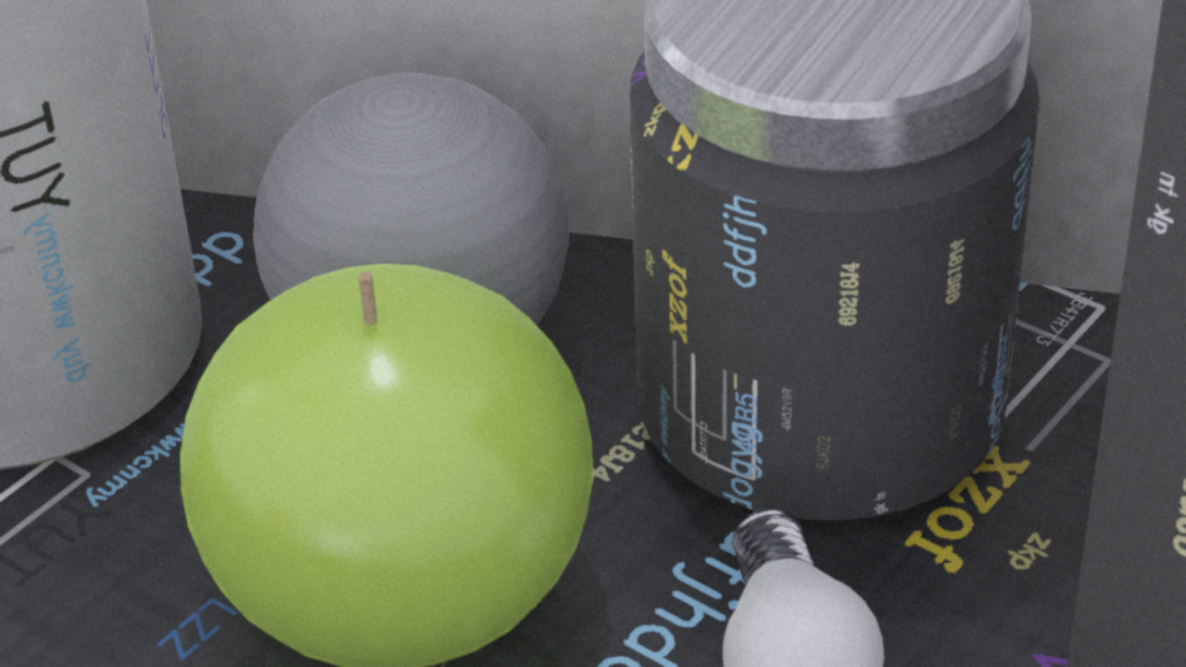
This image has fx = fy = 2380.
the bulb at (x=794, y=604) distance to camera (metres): 0.43
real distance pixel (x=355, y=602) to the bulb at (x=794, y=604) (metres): 0.08
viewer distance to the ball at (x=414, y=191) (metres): 0.47
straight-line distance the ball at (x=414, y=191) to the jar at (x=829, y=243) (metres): 0.09
